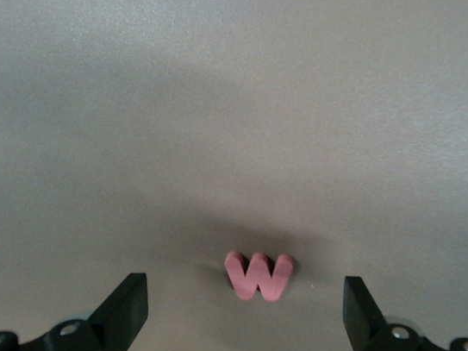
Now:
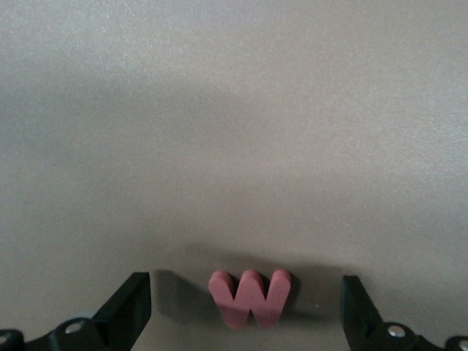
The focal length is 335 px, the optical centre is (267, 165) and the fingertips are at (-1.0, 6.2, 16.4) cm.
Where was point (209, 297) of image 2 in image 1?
[223, 272]
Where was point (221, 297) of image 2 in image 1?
[235, 274]
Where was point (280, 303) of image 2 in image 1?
[283, 281]
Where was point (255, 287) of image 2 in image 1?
[263, 267]
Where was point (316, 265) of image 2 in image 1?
[316, 252]
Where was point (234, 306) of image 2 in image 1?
[244, 281]
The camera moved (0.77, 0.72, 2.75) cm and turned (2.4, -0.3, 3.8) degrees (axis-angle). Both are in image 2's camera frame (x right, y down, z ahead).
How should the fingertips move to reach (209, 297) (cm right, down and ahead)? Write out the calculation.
Same point in image 1: (223, 272)
Lens distortion: small
Corrected for the turn = (223, 272) rotated by (-2.4, 0.3, -3.8) degrees = (232, 290)
Parallax in x = 232 - 209 = 23 px
Pixels from centre = 232 - 267 = -35 px
Depth = (focal length * move right - pixels from centre * move ahead) / parallax = (335 * 0.77 - (-35) * 2.75) / 23 = (257.95 - (-96.25)) / 23 = 354.2 / 23 = 15.4 cm
Right of the camera = (x - centre x) * depth / focal length = (209 - 267) * 15.4 / 335 = -2.7 cm
Down from the camera = (y - centre y) * depth / focal length = (297 - 165) * 15.4 / 335 = 6.1 cm
Offset = (right, down, depth) - fingertips = (-2.7, 6.1, 15.4) - (-1.0, 6.2, 16.4) = (-1.7, -0.1, -1.0) cm
Is that point where the fingertips would close? yes
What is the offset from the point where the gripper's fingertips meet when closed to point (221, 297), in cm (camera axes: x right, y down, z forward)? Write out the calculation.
Same point in image 1: (235, 274)
Lens distortion: small
Corrected for the turn = (235, 274) rotated by (-2.4, 0.3, -3.8) degrees = (244, 292)
Parallax in x = 244 - 221 = 23 px
Pixels from centre = 244 - 267 = -23 px
Depth = (focal length * move right - pixels from centre * move ahead) / parallax = (335 * 0.77 - (-23) * 2.75) / 23 = (257.95 - (-63.25)) / 23 = 321.2 / 23 = 14.0 cm
Right of the camera = (x - centre x) * depth / focal length = (221 - 267) * 14.0 / 335 = -1.9 cm
Down from the camera = (y - centre y) * depth / focal length = (297 - 165) * 14.0 / 335 = 5.5 cm
Offset = (right, down, depth) - fingertips = (-1.9, 5.5, 14.0) - (-1.0, 6.2, 16.4) = (-0.9, -0.7, -2.4) cm
Is that point where the fingertips would close? yes
